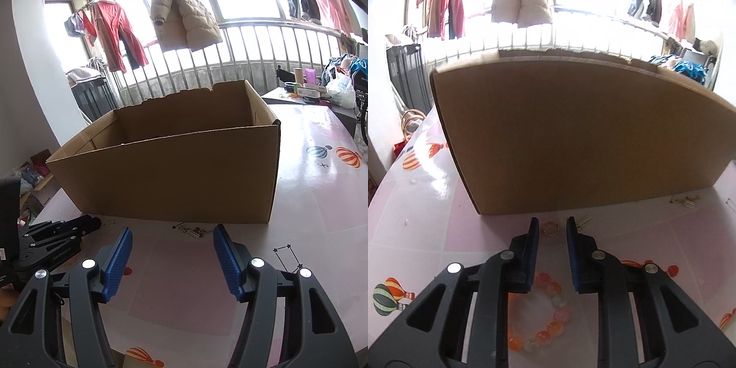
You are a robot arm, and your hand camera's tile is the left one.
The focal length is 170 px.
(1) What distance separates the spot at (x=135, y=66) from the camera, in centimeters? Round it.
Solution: 147 centimeters
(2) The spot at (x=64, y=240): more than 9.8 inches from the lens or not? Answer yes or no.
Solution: no
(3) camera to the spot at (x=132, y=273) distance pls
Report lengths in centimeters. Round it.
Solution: 17 centimeters
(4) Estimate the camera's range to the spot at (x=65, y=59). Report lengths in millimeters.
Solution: 1303 millimeters
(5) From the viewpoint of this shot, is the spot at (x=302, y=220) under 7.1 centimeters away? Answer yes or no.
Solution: no
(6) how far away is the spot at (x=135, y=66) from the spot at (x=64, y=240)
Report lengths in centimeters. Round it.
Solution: 189 centimeters
